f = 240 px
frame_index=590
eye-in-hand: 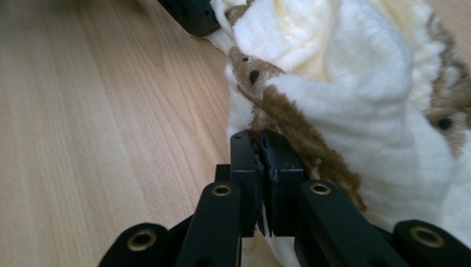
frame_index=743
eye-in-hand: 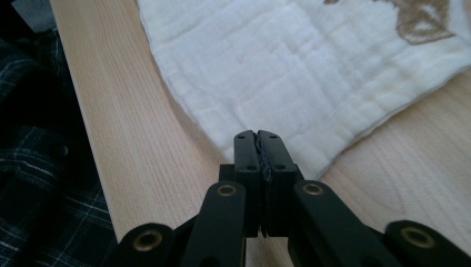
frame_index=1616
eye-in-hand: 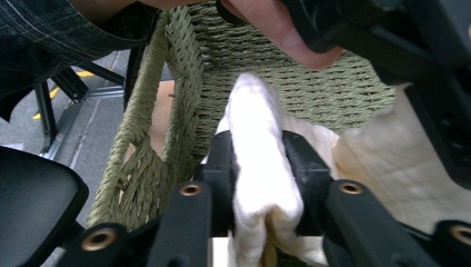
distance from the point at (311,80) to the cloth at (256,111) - 198mm
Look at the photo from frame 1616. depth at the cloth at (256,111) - 102mm
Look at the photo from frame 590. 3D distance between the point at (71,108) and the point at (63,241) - 78mm
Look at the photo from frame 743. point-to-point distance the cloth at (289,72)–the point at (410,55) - 62mm
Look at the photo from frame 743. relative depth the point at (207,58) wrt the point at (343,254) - 103mm
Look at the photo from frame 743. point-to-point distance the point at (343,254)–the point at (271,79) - 103mm
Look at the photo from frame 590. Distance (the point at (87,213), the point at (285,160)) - 108mm
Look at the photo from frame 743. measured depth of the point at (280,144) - 87mm
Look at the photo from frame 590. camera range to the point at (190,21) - 142mm
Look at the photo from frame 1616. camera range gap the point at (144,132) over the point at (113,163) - 24mm
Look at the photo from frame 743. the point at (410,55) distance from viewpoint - 125mm
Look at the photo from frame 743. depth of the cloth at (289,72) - 135mm
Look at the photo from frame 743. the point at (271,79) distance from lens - 135mm
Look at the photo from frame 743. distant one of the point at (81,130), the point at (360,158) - the point at (81,130)
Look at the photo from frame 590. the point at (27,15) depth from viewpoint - 192mm
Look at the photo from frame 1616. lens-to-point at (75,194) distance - 217mm
